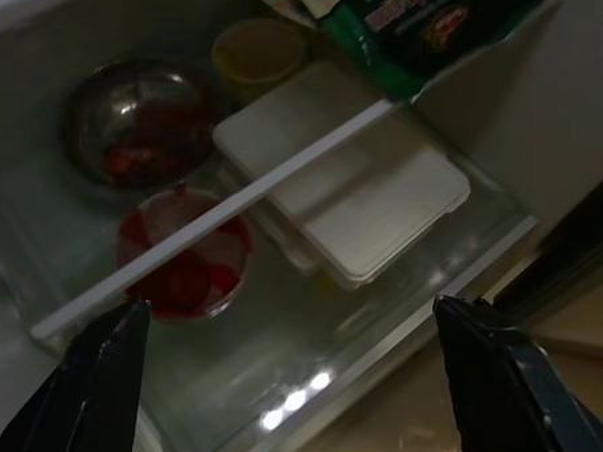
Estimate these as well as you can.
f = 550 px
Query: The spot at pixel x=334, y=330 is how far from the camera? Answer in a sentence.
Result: The camera sees the spot at pixel x=334, y=330 at a depth of 0.531m.
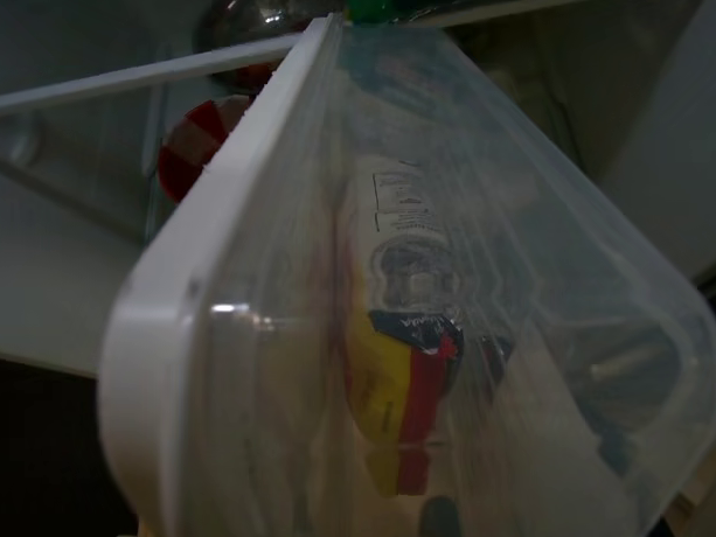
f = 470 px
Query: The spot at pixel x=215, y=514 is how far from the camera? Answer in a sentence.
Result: The camera sees the spot at pixel x=215, y=514 at a depth of 0.049m.
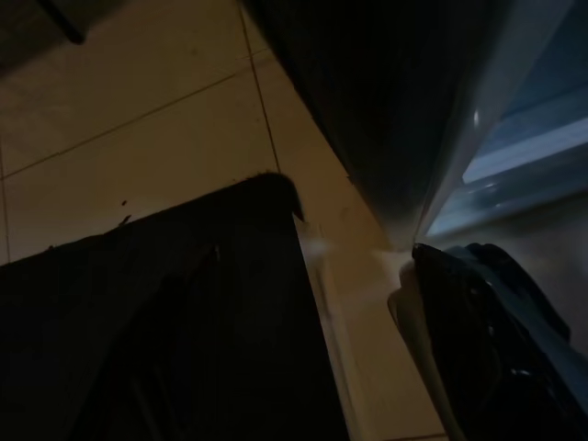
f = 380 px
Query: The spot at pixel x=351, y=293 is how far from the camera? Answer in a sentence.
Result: The camera sees the spot at pixel x=351, y=293 at a depth of 0.502m.
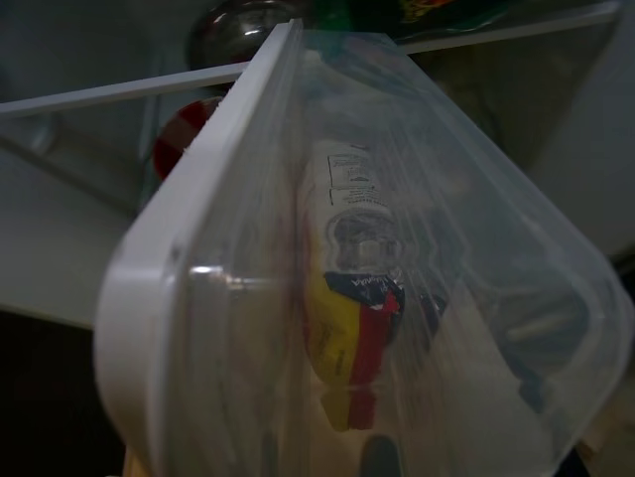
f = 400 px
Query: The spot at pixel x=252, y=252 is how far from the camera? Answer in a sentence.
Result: The camera sees the spot at pixel x=252, y=252 at a depth of 0.071m.
